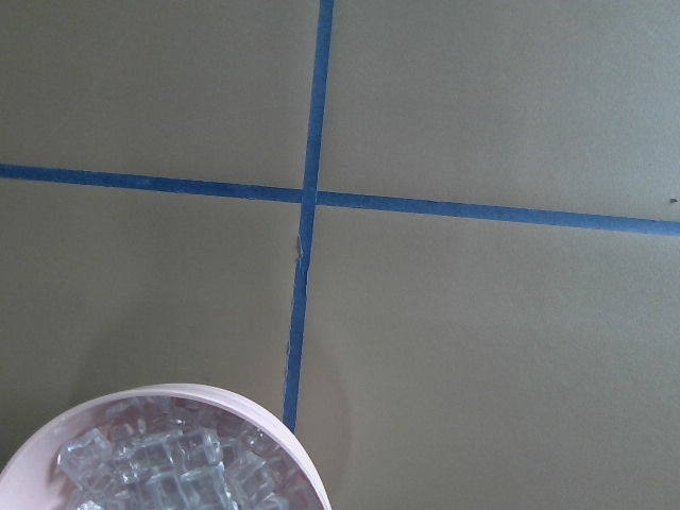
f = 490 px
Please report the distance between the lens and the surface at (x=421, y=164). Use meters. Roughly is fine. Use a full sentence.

The estimated depth of the surface at (x=421, y=164) from the camera is 0.36 m.

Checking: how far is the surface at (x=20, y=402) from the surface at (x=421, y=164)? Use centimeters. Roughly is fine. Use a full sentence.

Measured point to point, the surface at (x=20, y=402) and the surface at (x=421, y=164) are 35 cm apart.

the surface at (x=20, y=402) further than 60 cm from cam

No

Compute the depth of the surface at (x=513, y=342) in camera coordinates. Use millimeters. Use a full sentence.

Along the camera's viewing axis, the surface at (x=513, y=342) is 360 mm out.

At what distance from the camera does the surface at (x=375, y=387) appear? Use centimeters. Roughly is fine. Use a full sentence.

The distance from the camera to the surface at (x=375, y=387) is 36 cm.

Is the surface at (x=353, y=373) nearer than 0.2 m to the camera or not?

No

